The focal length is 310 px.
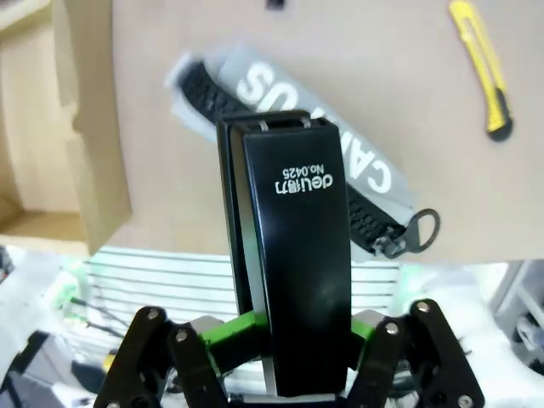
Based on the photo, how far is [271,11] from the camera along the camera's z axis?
0.227 metres

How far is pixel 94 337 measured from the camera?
616 mm

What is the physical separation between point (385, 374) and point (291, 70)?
0.242 m

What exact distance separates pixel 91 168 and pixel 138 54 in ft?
0.374

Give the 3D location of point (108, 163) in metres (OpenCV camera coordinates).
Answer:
(-0.154, -0.045, 0.262)

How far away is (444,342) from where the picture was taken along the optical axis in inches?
3.40

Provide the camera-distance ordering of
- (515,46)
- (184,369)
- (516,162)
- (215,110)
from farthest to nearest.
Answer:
(516,162), (515,46), (215,110), (184,369)

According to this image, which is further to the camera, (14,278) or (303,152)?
(14,278)

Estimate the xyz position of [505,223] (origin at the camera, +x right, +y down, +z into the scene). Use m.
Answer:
(0.282, 0.015, 0.300)

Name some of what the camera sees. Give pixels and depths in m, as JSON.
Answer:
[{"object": "black stapler", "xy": [293, 238], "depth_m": 0.087}]

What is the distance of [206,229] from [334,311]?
242mm

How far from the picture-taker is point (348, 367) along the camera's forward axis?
10.6 cm

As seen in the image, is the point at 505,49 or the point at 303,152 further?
the point at 505,49

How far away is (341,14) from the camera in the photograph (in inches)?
8.86

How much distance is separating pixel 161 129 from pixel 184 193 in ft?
0.225

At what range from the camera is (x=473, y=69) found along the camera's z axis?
0.766ft

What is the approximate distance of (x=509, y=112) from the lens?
0.243 meters

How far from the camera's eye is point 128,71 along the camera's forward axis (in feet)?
0.828
